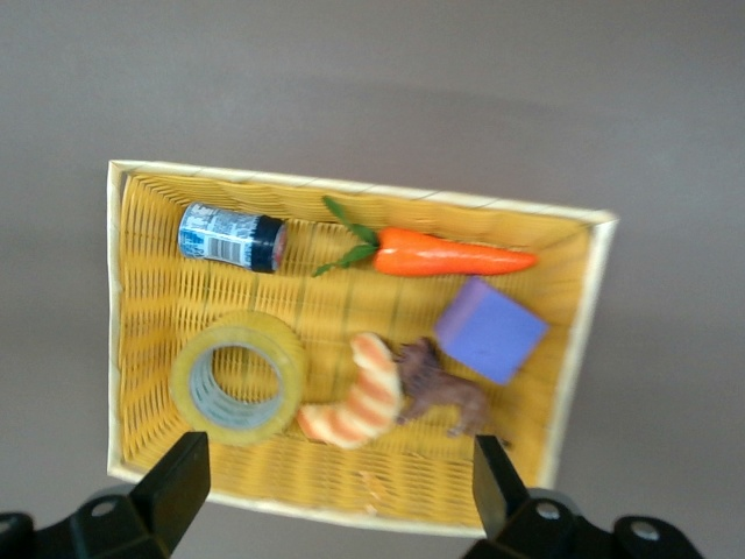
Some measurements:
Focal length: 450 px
the tape at pixel [234, 422] forward separation from the jaw tips along the approach axis	23.3 cm
three-part gripper move to the carrot at pixel [404, 253]	right: 3.7 cm; up: 5.8 cm; forward: 22.0 cm
the tape at pixel [234, 422] side relative to gripper (left/right)	left
the yellow basket at pixel [404, 482] axial distance ahead of gripper	24.1 cm
lateral correction for the yellow basket at pixel [404, 482]	right
